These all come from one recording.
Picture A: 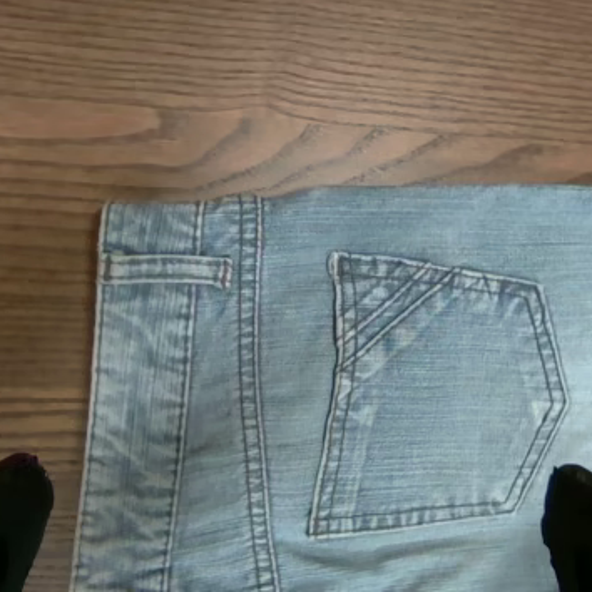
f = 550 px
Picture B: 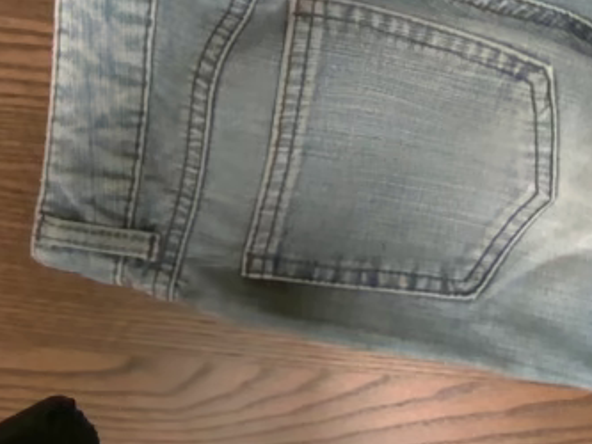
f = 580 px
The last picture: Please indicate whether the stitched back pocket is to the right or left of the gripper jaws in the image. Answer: right
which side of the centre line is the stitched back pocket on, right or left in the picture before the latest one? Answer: right
